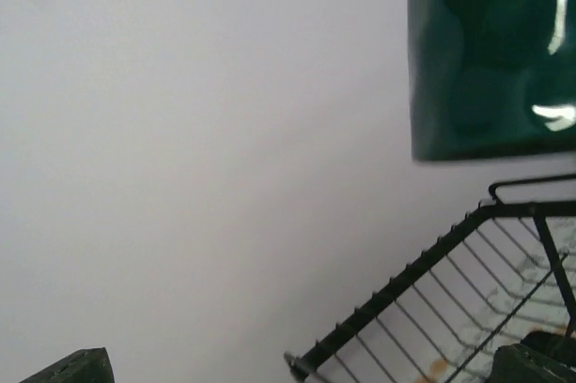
Where does the dark green cup sit relative to the end effector, in its frame, along all three axes?
1. left 7 centimetres / up 6 centimetres / forward 5 centimetres 2. right 7 centimetres / down 6 centimetres / forward 5 centimetres 3. right 7 centimetres / up 6 centimetres / forward 5 centimetres 4. left 7 centimetres / down 6 centimetres / forward 5 centimetres
Answer:
3.
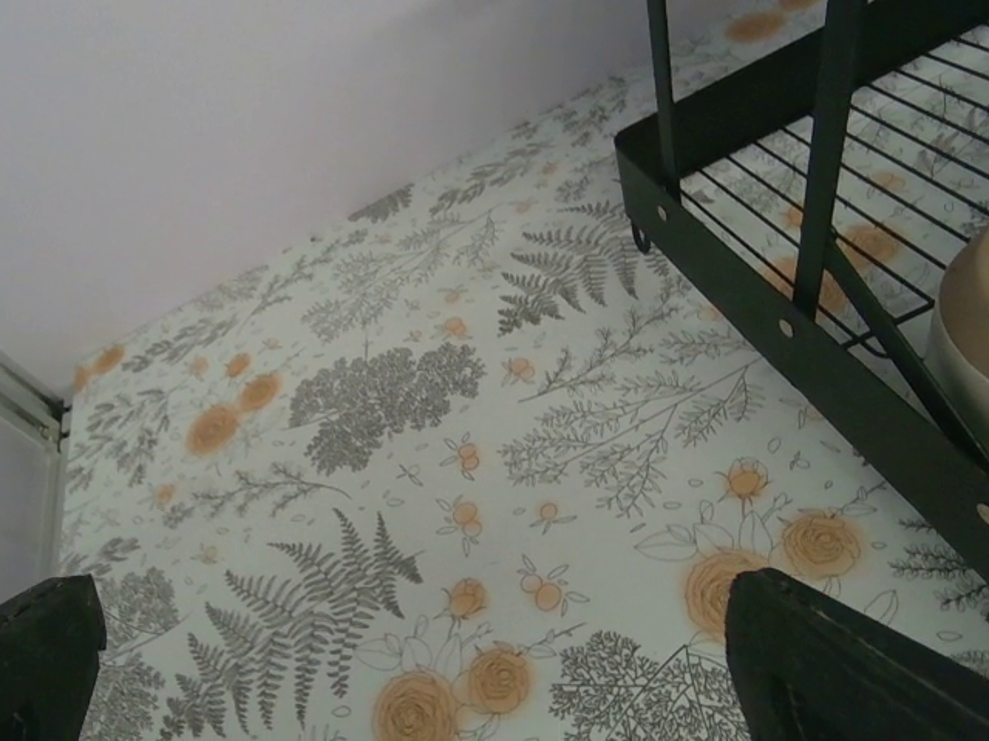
Where does the dish rack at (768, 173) sit relative to the end effector, in its frame, along all three axes?
1. left 22 centimetres / up 1 centimetre / forward 34 centimetres 2. right 22 centimetres / up 1 centimetre / forward 34 centimetres
Answer:
2.
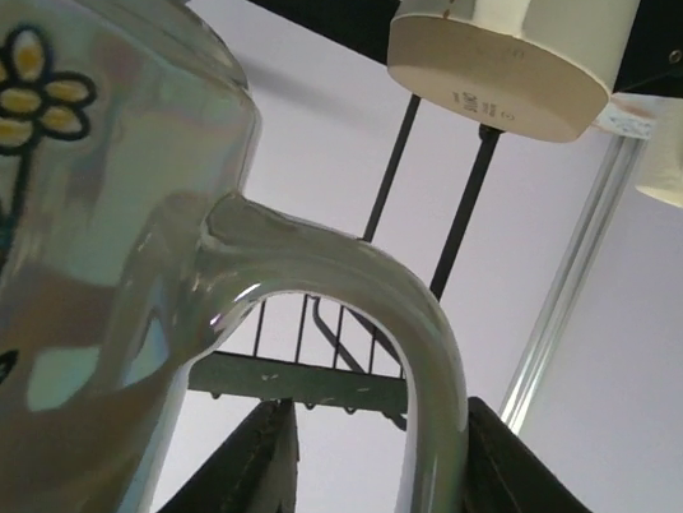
Where does the mug at (512, 21) sit relative to the end effector, in its frame, along all three axes?
1. left 5 centimetres / up 6 centimetres / forward 12 centimetres 2. right 5 centimetres / up 6 centimetres / forward 12 centimetres 3. left 5 centimetres / down 6 centimetres / forward 12 centimetres 4. right 5 centimetres / down 6 centimetres / forward 12 centimetres
Answer:
2.
